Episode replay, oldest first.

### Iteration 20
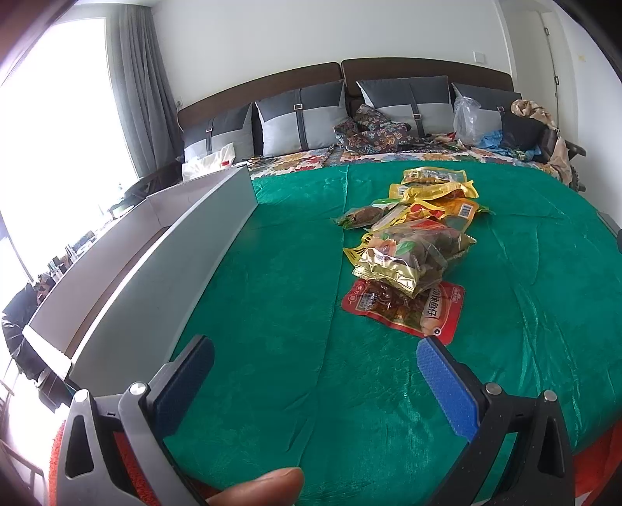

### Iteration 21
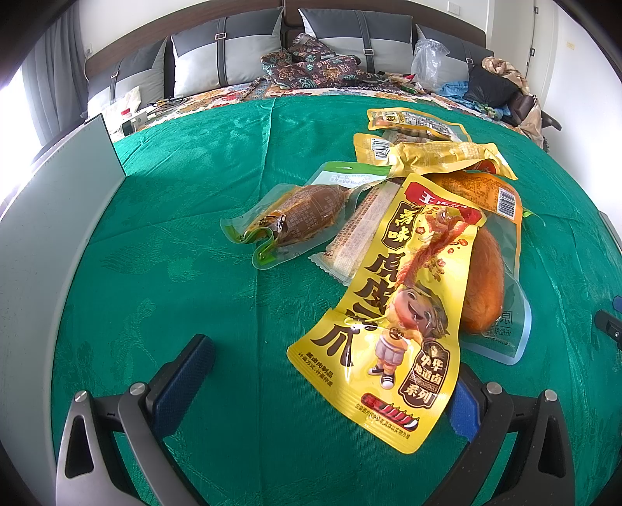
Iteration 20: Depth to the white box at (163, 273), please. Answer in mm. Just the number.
234
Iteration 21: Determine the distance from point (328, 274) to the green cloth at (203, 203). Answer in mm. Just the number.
123
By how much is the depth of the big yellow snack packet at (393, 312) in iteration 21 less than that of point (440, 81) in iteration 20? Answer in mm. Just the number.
888
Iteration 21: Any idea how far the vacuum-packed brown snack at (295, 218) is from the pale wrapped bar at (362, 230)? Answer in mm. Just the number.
39
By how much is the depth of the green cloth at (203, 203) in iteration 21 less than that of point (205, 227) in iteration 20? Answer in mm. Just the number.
143
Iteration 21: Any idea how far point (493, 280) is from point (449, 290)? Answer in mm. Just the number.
41
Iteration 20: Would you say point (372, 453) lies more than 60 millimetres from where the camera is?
Yes.
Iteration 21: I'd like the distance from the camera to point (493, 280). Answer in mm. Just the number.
110
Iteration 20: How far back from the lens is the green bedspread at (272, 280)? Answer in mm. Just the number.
302
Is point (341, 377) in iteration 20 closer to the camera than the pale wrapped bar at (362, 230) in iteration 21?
No.
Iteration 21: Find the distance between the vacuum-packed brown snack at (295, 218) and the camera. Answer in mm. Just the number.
133
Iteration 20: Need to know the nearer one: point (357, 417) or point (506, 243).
point (357, 417)
